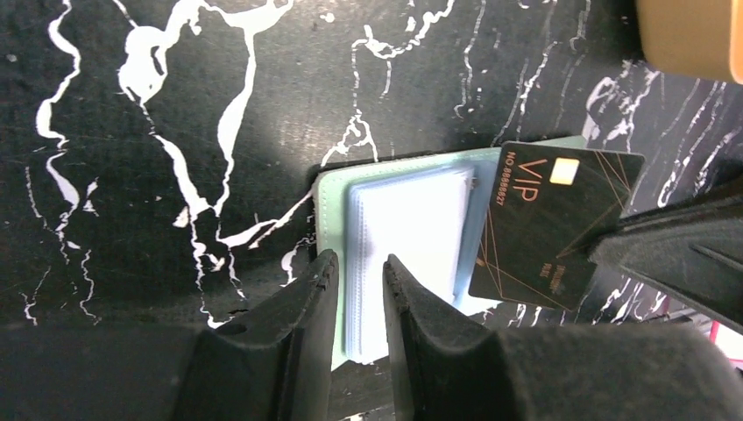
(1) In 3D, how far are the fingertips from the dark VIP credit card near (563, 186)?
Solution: 89 mm
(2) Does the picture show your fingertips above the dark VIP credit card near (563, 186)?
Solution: no
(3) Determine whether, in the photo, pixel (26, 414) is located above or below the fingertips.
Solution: below
